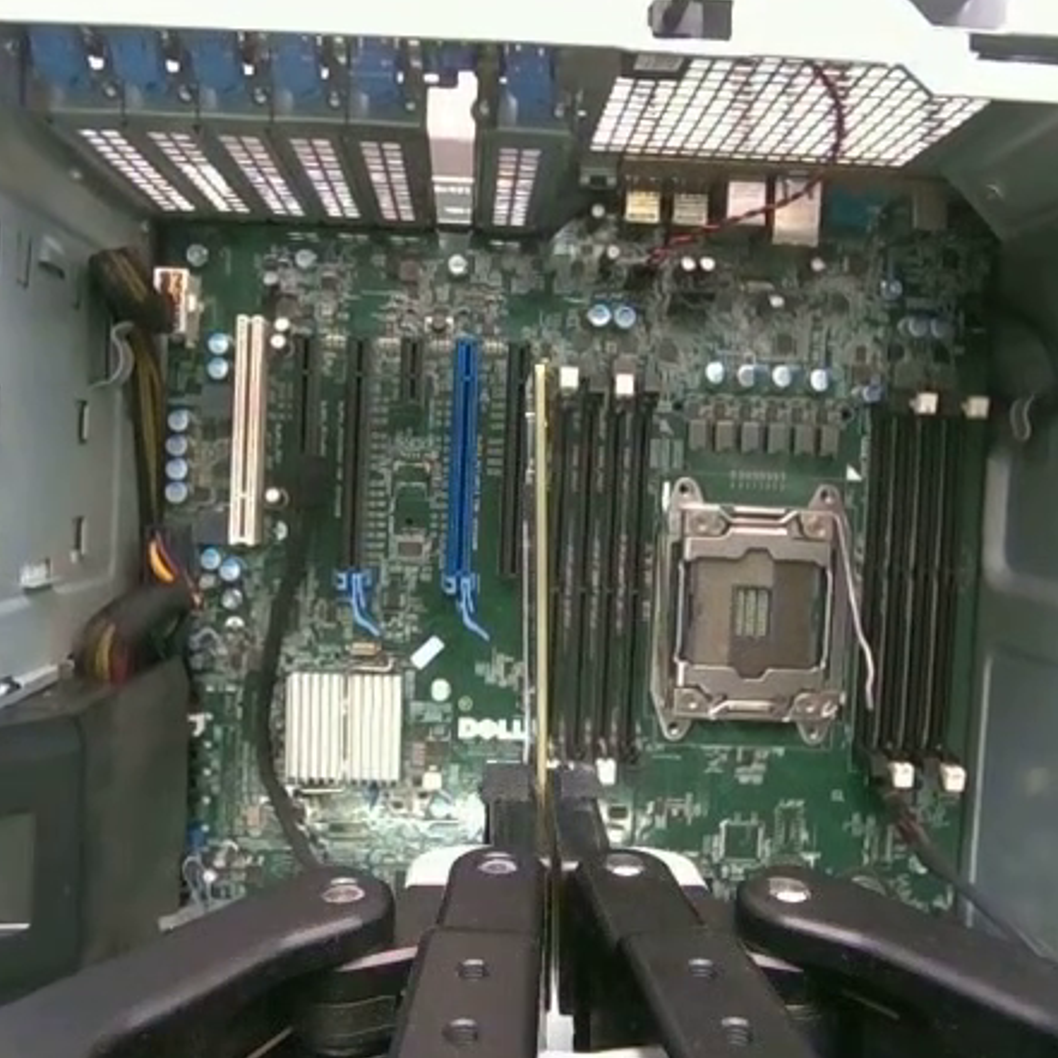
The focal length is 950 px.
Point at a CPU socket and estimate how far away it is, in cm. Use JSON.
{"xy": [749, 617], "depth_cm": 37.1}
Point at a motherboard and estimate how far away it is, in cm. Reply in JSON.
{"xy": [610, 497], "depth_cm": 36.8}
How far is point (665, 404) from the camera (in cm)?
37.0
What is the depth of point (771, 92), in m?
0.275
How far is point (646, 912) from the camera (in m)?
0.098
